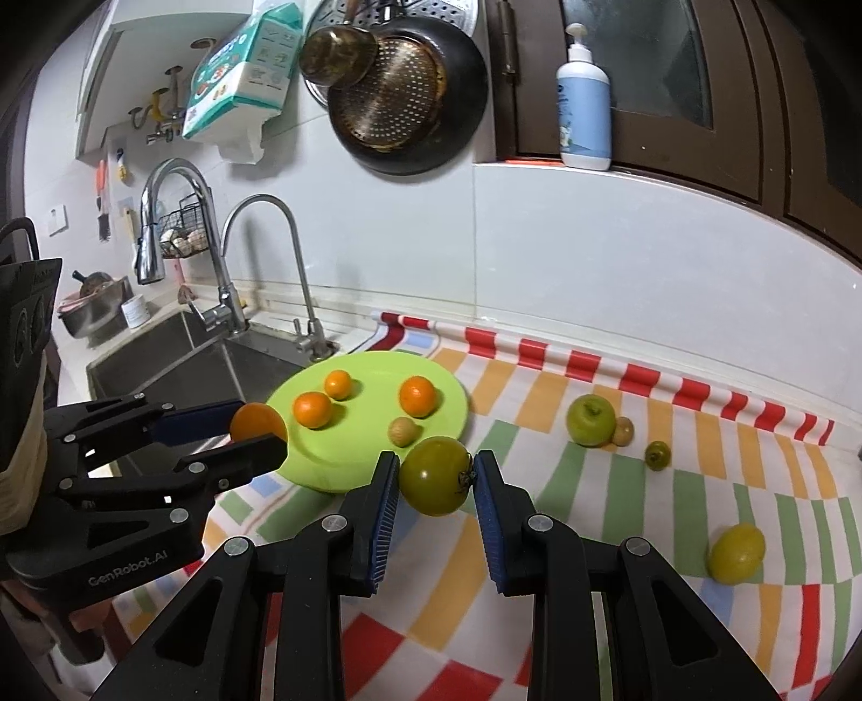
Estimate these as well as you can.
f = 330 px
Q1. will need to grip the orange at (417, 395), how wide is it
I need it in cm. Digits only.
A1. 3.7

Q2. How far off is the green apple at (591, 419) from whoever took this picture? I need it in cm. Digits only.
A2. 27.4

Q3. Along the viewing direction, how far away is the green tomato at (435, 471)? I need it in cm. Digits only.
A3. 10.8

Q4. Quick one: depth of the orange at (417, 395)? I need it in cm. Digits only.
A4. 32.2

